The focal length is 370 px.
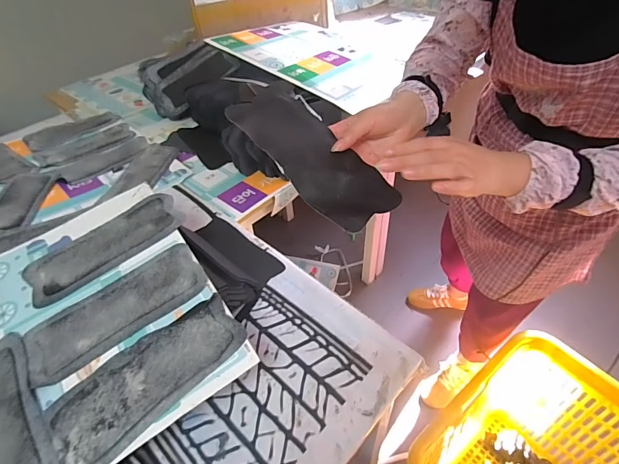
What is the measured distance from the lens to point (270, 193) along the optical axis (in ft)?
2.604

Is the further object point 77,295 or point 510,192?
point 77,295

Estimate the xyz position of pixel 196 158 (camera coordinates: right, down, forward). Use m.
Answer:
(-0.278, -0.183, 0.925)

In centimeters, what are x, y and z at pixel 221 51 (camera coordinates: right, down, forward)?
(-25.5, -52.6, 108.5)

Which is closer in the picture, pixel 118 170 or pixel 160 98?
pixel 118 170

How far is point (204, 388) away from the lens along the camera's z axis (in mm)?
420

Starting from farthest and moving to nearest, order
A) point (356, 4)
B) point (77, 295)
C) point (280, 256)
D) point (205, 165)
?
1. point (356, 4)
2. point (205, 165)
3. point (280, 256)
4. point (77, 295)

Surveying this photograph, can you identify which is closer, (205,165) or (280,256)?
(280,256)

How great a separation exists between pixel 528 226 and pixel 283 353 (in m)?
0.553

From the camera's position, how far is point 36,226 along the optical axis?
732 mm

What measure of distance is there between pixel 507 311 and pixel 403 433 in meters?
0.571

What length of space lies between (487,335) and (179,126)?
101.8cm

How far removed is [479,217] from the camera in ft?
2.749

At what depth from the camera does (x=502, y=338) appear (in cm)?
99.8

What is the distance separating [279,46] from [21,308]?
0.942m

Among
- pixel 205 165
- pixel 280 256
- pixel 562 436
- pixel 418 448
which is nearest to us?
pixel 280 256

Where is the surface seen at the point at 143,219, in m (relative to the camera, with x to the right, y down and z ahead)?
(-0.259, -0.019, 0.584)

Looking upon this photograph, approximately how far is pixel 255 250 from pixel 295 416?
29.4 centimetres

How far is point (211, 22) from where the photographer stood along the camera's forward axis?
1218mm

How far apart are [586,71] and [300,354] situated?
509 millimetres

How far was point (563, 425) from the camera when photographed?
1.018 meters

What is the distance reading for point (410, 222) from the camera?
5.438 ft

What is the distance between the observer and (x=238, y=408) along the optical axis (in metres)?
0.473
